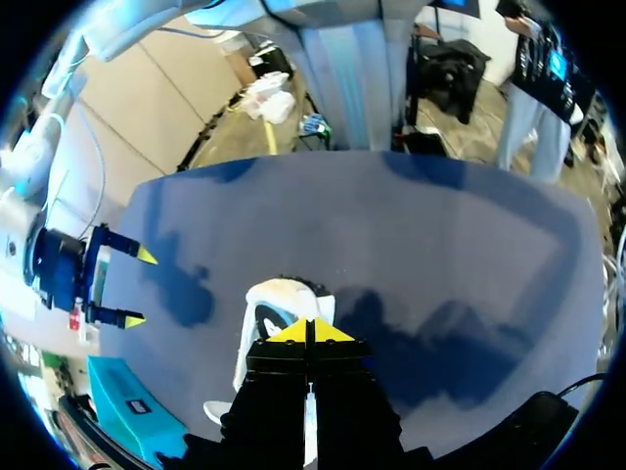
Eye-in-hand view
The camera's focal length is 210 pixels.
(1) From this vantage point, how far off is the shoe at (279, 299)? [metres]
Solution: 0.182
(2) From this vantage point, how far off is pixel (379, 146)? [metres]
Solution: 0.684
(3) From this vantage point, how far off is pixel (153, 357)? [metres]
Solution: 0.330
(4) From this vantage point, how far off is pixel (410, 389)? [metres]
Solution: 0.202
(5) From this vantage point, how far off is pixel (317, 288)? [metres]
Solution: 0.290
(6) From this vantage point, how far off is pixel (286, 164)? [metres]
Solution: 0.397
